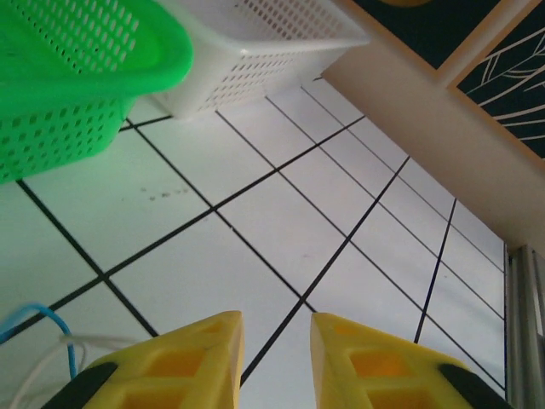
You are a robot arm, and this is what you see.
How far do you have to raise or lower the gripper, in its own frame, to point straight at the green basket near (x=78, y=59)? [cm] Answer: up 6.0
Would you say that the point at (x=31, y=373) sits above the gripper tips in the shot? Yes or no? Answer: No
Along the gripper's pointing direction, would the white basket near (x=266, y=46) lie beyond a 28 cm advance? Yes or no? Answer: No
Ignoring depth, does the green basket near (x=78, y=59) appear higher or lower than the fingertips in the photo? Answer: Higher
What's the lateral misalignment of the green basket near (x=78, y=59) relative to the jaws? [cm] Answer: left 15.1
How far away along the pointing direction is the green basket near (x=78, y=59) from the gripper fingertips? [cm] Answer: 21.1
